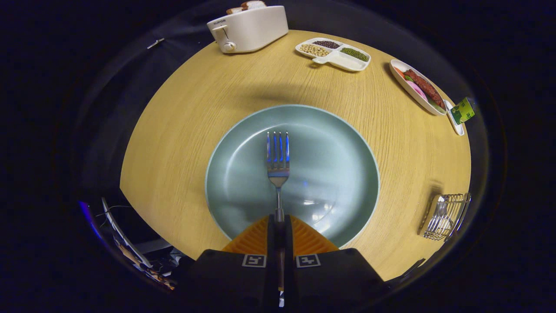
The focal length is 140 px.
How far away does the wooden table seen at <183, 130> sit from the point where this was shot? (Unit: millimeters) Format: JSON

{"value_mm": 211}

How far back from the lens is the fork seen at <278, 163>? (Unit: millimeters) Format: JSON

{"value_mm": 158}

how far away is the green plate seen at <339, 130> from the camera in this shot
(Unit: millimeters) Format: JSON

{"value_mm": 166}

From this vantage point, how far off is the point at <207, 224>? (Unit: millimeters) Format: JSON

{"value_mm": 176}

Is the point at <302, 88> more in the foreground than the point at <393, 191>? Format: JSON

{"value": false}

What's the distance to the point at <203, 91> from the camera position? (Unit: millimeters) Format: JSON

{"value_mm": 227}

